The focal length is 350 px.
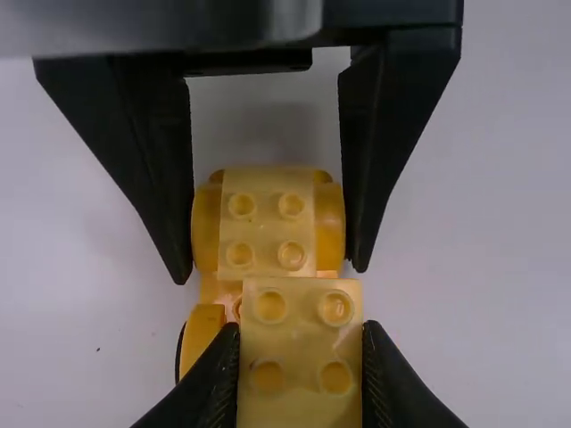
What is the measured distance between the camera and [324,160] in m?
0.164

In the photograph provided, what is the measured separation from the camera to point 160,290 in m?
0.147

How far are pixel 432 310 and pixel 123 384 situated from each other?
0.128m

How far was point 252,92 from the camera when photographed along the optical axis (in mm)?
175

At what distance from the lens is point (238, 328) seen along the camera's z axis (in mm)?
89

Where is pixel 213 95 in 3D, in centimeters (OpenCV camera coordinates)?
(-4.0, -6.1, 17.4)

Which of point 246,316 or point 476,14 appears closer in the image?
point 246,316

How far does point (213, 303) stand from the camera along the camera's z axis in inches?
4.62

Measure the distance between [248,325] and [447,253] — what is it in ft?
0.332

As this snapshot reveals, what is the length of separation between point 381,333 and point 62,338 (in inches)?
5.16

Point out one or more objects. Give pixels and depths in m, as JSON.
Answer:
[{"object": "pale yellow brick", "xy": [300, 357], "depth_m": 0.085}]

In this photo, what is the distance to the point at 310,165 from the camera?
0.163 m

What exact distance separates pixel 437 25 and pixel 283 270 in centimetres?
7.5

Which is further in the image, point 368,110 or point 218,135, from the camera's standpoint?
point 218,135

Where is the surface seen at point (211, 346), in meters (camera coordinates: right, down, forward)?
(-0.018, 0.029, 0.077)

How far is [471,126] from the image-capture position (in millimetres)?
169

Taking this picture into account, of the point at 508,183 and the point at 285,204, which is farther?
the point at 508,183

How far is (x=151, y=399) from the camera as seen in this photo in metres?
0.134
